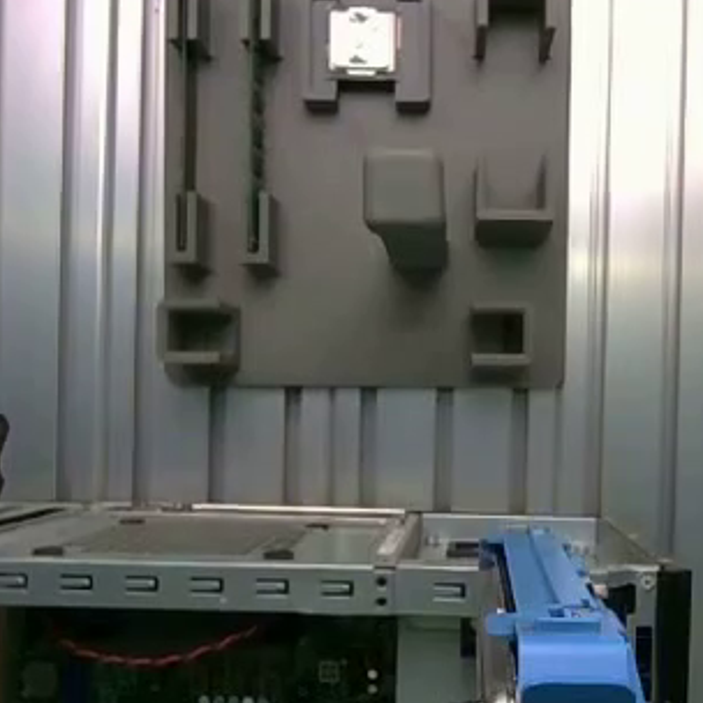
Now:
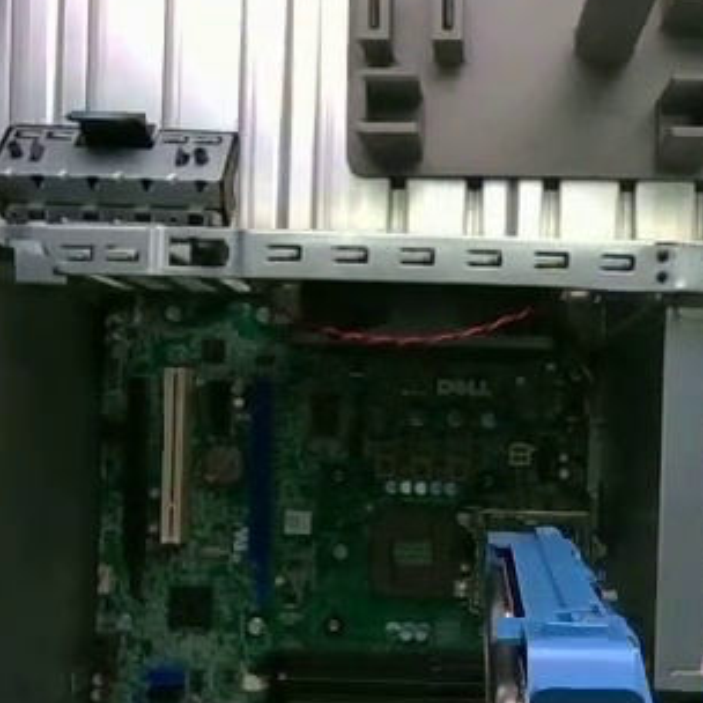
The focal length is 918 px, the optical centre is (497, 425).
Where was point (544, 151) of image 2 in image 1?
[361, 361]
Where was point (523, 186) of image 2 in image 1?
[341, 394]
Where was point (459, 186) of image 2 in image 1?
[277, 394]
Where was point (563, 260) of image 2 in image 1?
[283, 586]
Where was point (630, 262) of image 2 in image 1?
[349, 587]
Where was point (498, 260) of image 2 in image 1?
[219, 586]
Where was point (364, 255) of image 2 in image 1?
[88, 582]
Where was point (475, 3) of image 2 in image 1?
[289, 214]
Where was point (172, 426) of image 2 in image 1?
out of view
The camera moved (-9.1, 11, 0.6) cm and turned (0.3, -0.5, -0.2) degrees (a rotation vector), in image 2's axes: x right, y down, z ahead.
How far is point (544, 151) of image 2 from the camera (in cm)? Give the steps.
Same point in image 1: (361, 361)
Lens distortion: small
Without the rotation = (361, 361) rotated by (-0.3, 0.5, 0.2) degrees = (369, 365)
Shift in y = 365 - 151 = 214 px
Pixels from centre = 365 - 425 = -60 px
Depth = (focal length * move down - pixels from centre * move ahead) / shift = (918 * 11 - (-60) * 0.6) / 214 = (10098 - (-36)) / 214 = 10134 / 214 = 47.4 cm
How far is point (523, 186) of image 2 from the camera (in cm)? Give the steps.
Same point in image 1: (341, 394)
Lens distortion: small
Without the rotation = (341, 394) rotated by (-0.3, 0.5, 0.2) degrees = (349, 398)
Shift in y = 398 - 186 = 212 px
Pixels from centre = 398 - 425 = -27 px
Depth = (focal length * move down - pixels from centre * move ahead) / shift = (918 * 11 - (-27) * 0.6) / 212 = (10098 - (-16.2)) / 212 = 10114.2 / 212 = 47.7 cm
